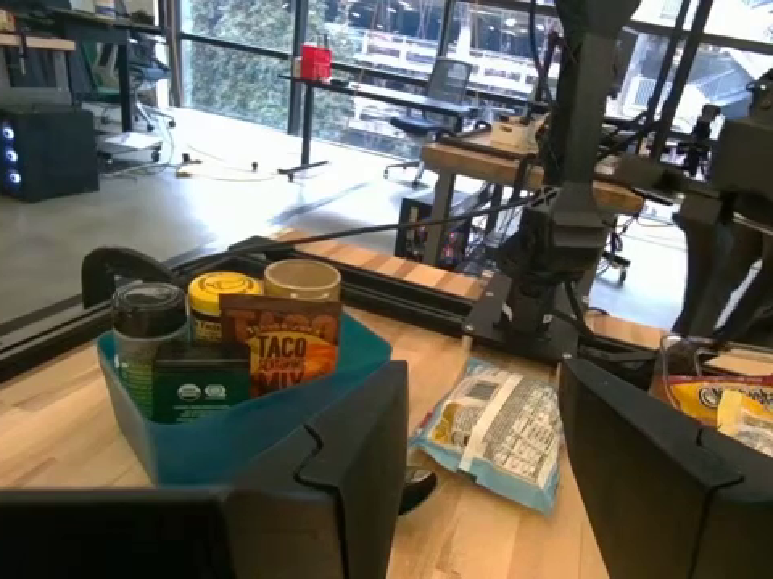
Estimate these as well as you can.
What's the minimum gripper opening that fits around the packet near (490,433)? 10.1 cm
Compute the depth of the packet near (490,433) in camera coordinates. 38.9 cm
